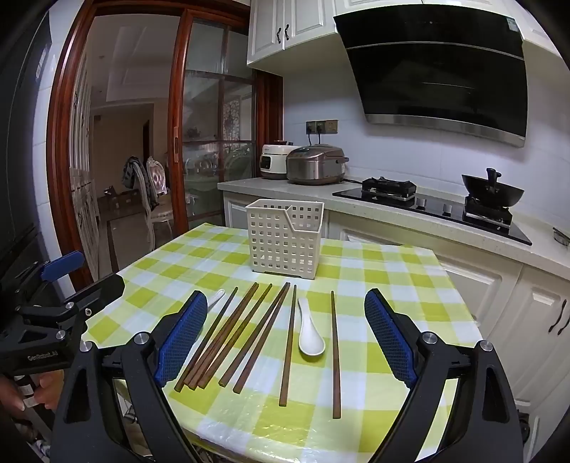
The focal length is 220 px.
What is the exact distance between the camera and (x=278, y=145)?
132.5 centimetres

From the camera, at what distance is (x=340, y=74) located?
112.2 cm

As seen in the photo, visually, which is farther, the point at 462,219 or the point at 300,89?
the point at 300,89

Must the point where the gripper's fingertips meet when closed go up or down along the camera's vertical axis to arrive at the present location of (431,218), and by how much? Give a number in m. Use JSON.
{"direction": "up", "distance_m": 0.090}

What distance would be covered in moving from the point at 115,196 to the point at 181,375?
5.813 metres

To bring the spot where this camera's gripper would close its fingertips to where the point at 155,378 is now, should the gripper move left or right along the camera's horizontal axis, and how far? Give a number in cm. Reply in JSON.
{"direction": "left", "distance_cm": 4.8}

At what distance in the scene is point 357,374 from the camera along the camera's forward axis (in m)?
0.233

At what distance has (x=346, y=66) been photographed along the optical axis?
106.9 centimetres

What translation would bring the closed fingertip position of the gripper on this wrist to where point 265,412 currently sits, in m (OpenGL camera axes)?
(-0.025, -0.162, -0.057)

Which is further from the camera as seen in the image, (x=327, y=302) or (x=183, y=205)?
(x=183, y=205)

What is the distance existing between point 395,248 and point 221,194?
4.143 feet

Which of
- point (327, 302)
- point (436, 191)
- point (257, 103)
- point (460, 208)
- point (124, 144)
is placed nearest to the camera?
point (327, 302)

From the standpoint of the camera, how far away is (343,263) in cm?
52.3

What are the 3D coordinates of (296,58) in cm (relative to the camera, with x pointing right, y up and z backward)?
(6.3, 112.5, -106.2)

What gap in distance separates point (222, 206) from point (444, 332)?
1.531 meters

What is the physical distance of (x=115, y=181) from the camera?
12.935ft

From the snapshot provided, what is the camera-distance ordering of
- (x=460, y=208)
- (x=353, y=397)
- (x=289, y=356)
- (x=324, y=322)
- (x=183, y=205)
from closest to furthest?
1. (x=353, y=397)
2. (x=289, y=356)
3. (x=324, y=322)
4. (x=460, y=208)
5. (x=183, y=205)

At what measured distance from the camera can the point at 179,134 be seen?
44.03 inches

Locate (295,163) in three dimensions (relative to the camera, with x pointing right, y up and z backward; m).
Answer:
(0.046, 0.373, -1.103)

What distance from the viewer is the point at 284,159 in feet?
4.239

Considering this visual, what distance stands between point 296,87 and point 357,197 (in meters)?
1.148

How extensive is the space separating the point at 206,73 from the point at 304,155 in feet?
3.076

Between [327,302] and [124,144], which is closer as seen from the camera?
[327,302]

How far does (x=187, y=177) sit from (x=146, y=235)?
201.6 centimetres

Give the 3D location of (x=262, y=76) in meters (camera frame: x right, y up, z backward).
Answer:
(-0.190, 1.241, -1.389)

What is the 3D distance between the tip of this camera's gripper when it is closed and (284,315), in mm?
243

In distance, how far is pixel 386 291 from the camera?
40.3 cm
